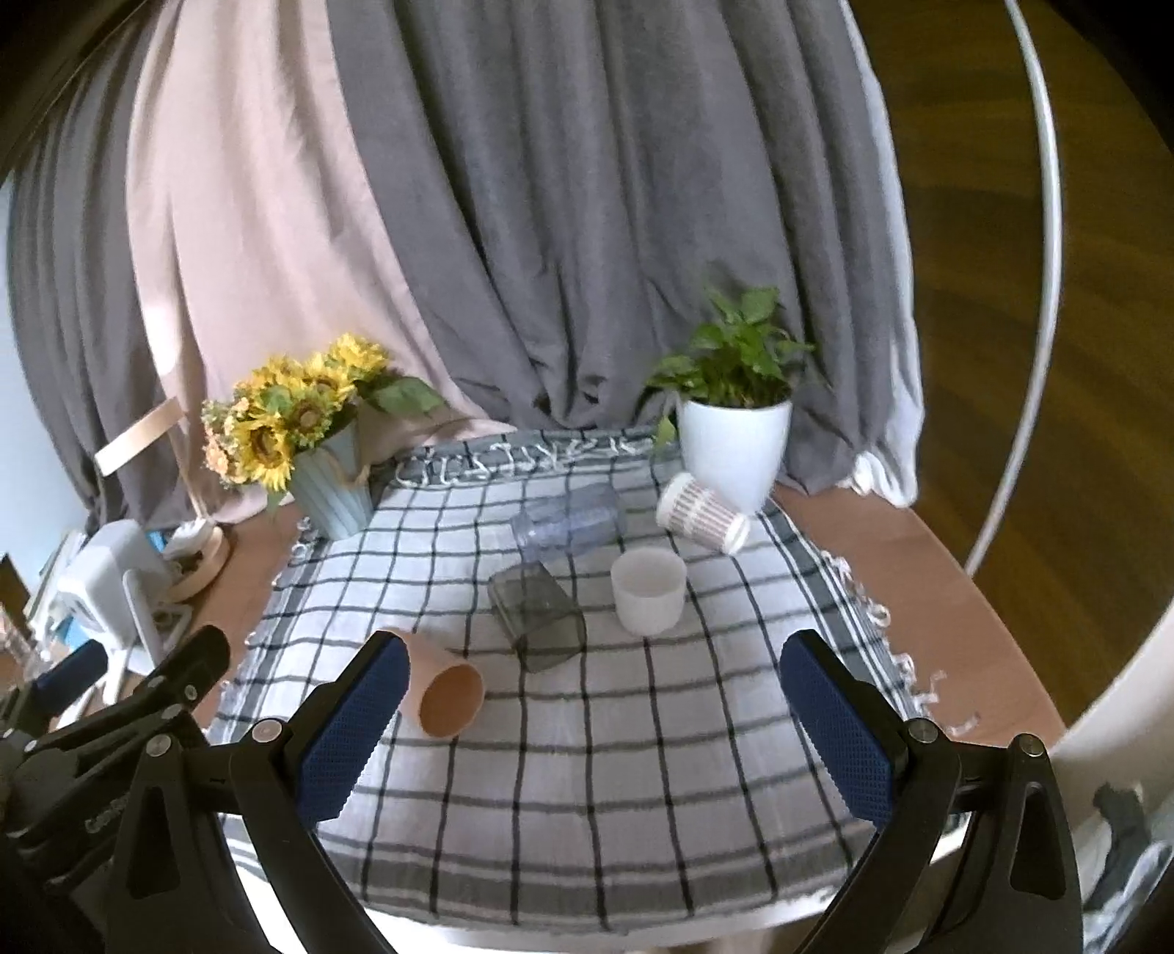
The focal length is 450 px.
Query: Is the white cup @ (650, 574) less than 4.9 cm wide?
Result: nope
Query: Which is true of the checked cloth @ (642, 783) compared with the plant pot @ (731, 448): it is farther from the camera, or it is closer to the camera?
Result: closer
Query: Relative to the white cup @ (650, 574), how far left/right, up/down and forward/back is the plant pot @ (731, 448), using the camera's directions? Measure in centimeters. A rough figure will do. Positive means right and up and forward.
Result: (10, 13, 8)
Query: On screen, must the checked cloth @ (642, 783) move down or up to reach the white cup?
Result: up
